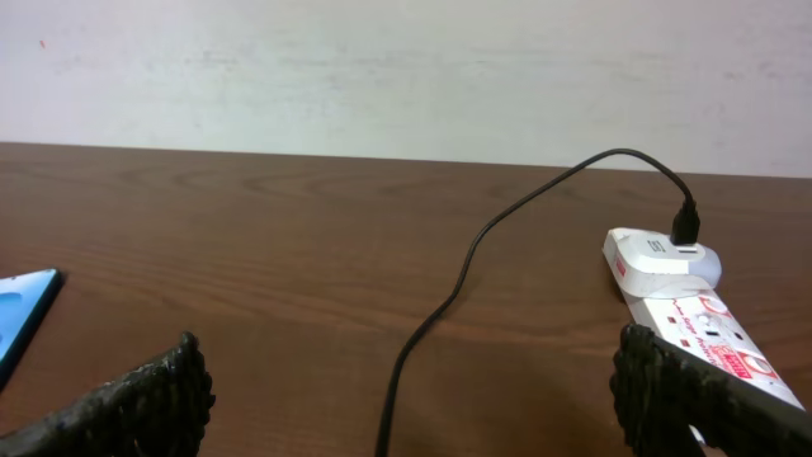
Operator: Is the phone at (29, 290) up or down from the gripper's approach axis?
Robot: Down.
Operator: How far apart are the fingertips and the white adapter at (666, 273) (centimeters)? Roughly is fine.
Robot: 29 centimeters.
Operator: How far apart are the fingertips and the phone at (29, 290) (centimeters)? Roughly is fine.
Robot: 43 centimeters.
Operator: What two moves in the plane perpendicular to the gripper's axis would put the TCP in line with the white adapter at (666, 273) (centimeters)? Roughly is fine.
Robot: Right by 19 centimeters, down by 9 centimeters.
